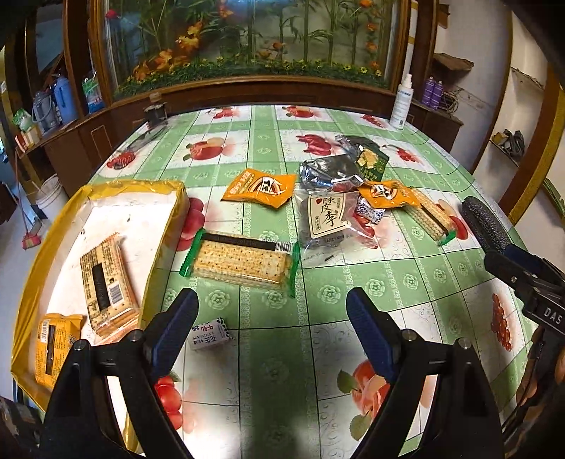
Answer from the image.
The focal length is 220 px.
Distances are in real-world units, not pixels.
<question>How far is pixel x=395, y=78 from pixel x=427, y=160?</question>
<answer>They're about 105.6 centimetres apart.</answer>
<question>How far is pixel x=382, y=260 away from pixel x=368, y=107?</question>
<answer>128.8 centimetres</answer>
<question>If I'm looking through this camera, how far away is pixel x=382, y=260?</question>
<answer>Approximately 21.6 centimetres.</answer>
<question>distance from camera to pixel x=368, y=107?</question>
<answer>Close to 109.7 centimetres.</answer>
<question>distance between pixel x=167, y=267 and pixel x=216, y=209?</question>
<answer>Roughly 9.8 centimetres.</answer>
